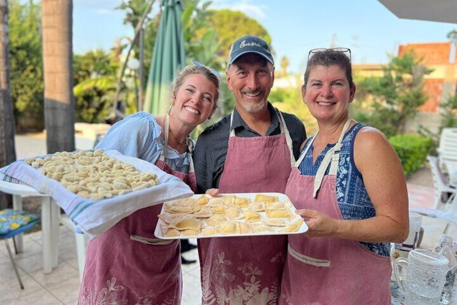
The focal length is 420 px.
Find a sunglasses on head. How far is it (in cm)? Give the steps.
Pixel: (334, 49)
Endpoints: (307, 53), (350, 51)
Size in pixels = sqrt((350 - 307)^2 + (53 - 51)^2) = 43 px
Real size: about 15.6 cm
Distance = focal length * real size / size in pixels = 420 * 15.6 / 43 = 152.4 cm
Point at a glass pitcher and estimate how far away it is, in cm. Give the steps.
Pixel: (422, 276)
Endpoints: (422, 249), (422, 304)
Size in pixels = 304 - 249 = 55 px
Real size: about 19.7 cm
Distance = focal length * real size / size in pixels = 420 * 19.7 / 55 = 150.4 cm
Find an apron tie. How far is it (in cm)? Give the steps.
Pixel: (326, 159)
Endpoints: (312, 197), (350, 117)
Size in pixels = sqrt((350 - 312)^2 + (197 - 117)^2) = 89 px
Real size: about 31.3 cm
Distance = focal length * real size / size in pixels = 420 * 31.3 / 89 = 147.7 cm
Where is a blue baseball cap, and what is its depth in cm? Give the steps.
Pixel: (249, 48)
Endpoints: (230, 49), (269, 48)
Size in pixels = sqrt((269 - 230)^2 + (49 - 48)^2) = 39 px
Real size: about 16.7 cm
Distance = focal length * real size / size in pixels = 420 * 16.7 / 39 = 179.8 cm
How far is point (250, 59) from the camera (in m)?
1.797
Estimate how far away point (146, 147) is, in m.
1.688
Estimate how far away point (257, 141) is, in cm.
180.5
